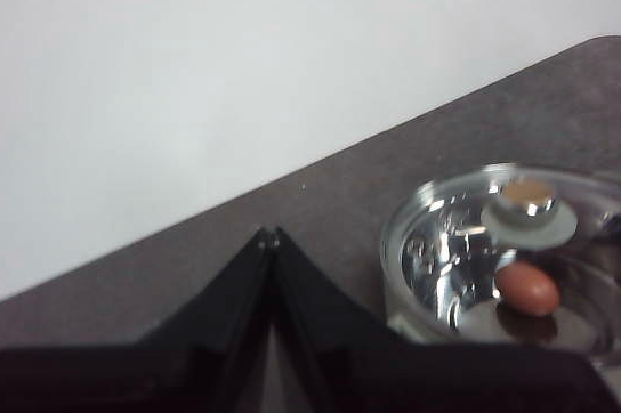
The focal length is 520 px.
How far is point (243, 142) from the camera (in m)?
0.83
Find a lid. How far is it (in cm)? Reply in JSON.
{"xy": [468, 225], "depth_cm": 53.1}
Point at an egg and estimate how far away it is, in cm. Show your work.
Position in the image: (529, 289)
Edge pixels: (516, 308), (539, 269)
Apparent size = √((539 − 516)² + (308 − 269)²) = 45 px
Real size ≈ 4.4 cm
Distance = focal length × real size ÷ apparent size = 520 × 4.4 ÷ 45 = 50.8 cm
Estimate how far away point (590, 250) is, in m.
0.50
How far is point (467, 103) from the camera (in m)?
0.93
